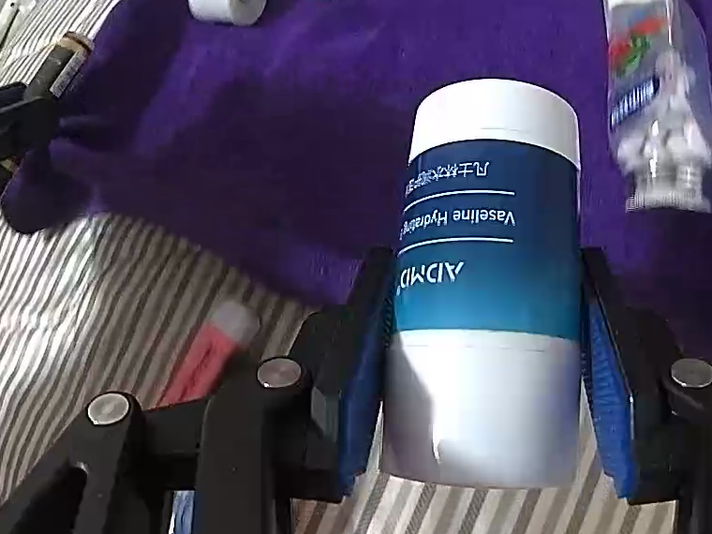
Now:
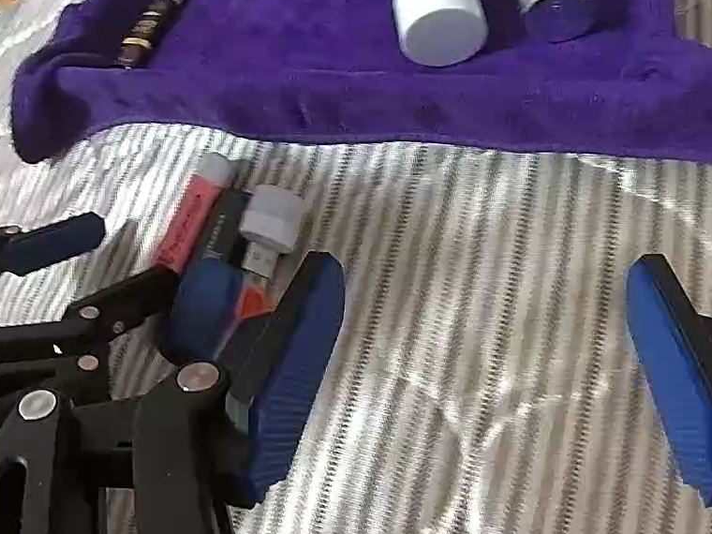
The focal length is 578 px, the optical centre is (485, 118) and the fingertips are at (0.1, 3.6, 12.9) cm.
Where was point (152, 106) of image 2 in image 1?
[158, 210]
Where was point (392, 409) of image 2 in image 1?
out of view
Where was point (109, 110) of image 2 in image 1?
[110, 198]
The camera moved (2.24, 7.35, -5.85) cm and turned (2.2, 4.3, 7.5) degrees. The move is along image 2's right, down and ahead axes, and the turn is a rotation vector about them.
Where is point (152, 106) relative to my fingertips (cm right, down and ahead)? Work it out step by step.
Same point in image 1: (158, 210)
Lens distortion: too large to triangulate
Estimated depth ≈ 25.4 cm
Right of the camera ≈ -16.7 cm
Down from the camera ≈ -0.6 cm
From the fingertips = (right, down, depth) − fingertips = (-16.7, -0.6, 25.4) − (0.1, 3.6, 12.9) = (-16.8, -4.2, 12.5) cm
Would closing now pinch that exact spot? no
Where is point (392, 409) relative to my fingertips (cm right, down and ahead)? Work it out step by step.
Same point in image 1: out of view, so can't triangulate
Estimated depth ≈ 17.7 cm
Right of the camera ≈ -3.2 cm
Down from the camera ≈ 9.9 cm
From the fingertips = (right, down, depth) − fingertips = (-3.2, 9.9, 17.7) − (0.1, 3.6, 12.9) = (-3.3, 6.3, 4.8) cm
Would closing now pinch that exact spot? no
